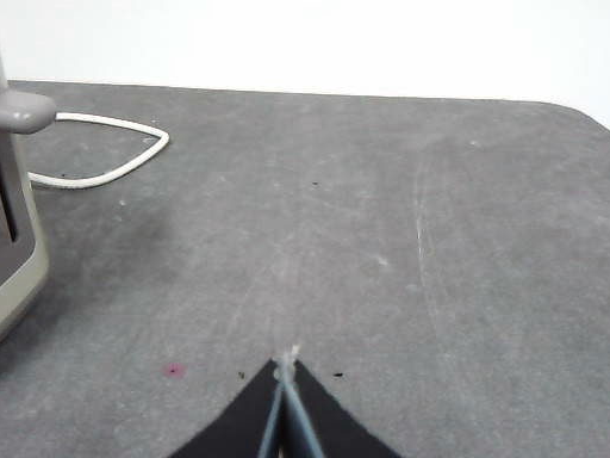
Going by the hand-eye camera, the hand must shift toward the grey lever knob up.
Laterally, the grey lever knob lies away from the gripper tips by 122 mm left.
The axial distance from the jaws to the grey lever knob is 124 mm.
